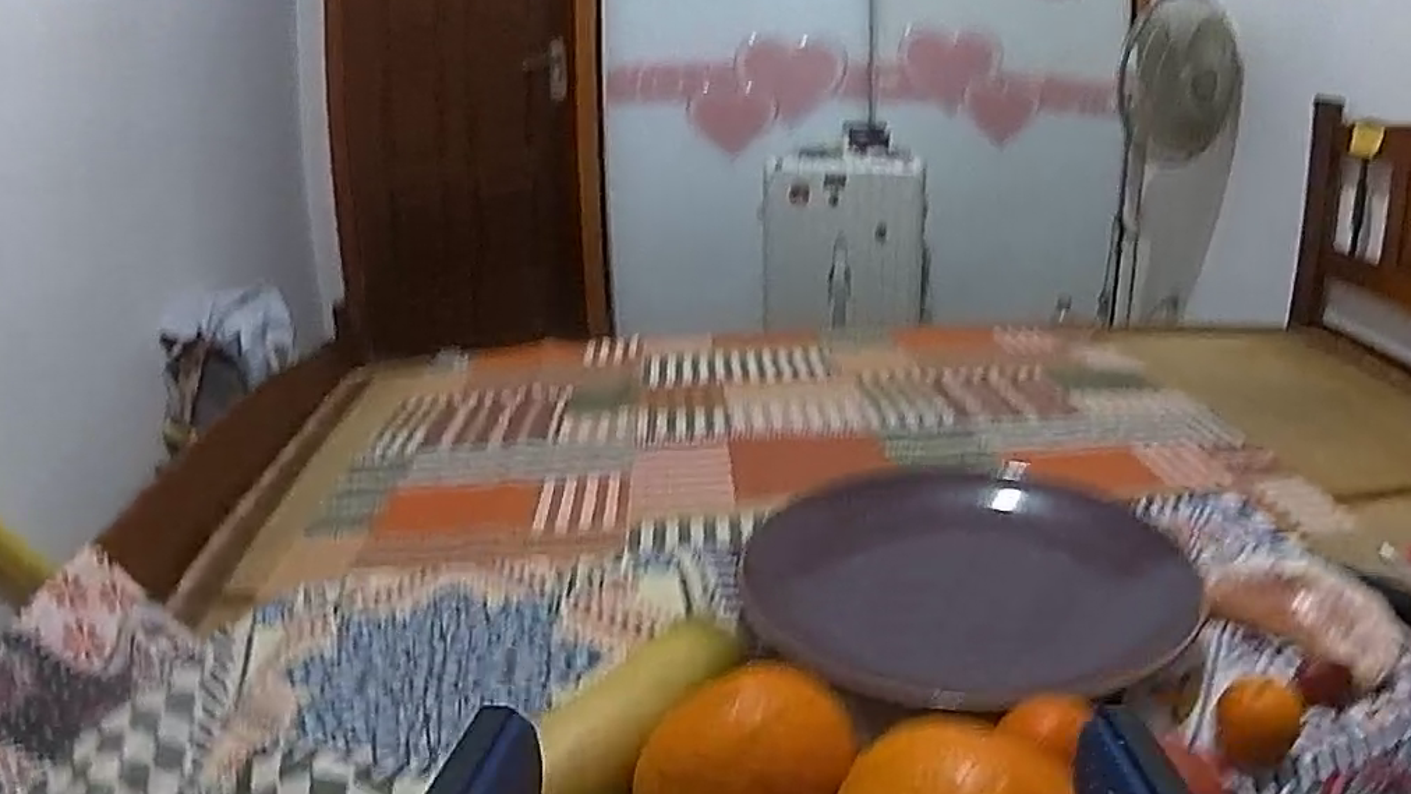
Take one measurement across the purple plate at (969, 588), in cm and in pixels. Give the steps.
Real size ≈ 19.1 cm
Edge pixels: (739, 585), (1203, 595)
Size in the image = √((1203 - 739)² + (595 - 585)²) = 464 px
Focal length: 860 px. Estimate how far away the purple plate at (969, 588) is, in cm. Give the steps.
Distance from the camera = focal length × real size / size in the image = 860 × 19.1 / 464 = 35.4 cm
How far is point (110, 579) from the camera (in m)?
0.546
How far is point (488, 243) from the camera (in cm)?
260.8
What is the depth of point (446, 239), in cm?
257.8
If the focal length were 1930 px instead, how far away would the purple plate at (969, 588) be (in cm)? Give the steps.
Distance from the camera = focal length × real size / size in the image = 1930 × 19.1 / 464 = 79.4 cm
